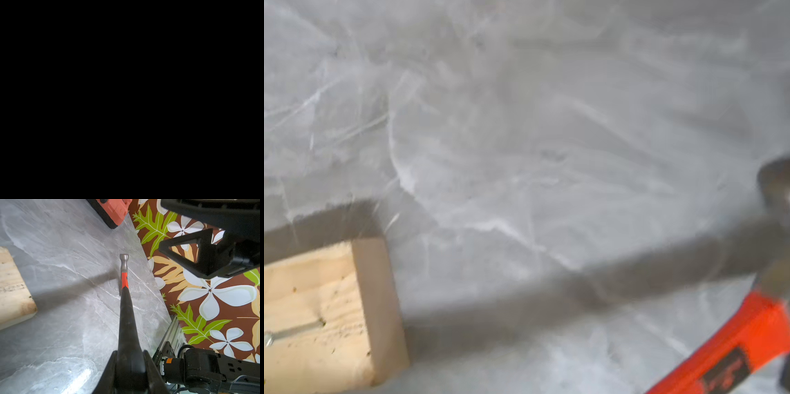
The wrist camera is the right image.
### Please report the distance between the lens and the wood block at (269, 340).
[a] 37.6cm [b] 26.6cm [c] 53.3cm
b

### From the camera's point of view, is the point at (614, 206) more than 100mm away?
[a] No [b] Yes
b

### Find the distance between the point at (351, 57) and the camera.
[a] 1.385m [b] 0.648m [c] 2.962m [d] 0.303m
d

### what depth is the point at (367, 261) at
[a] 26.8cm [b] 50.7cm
a

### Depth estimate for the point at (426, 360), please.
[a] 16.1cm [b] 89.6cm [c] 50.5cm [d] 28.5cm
d

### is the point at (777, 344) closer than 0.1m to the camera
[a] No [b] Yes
a

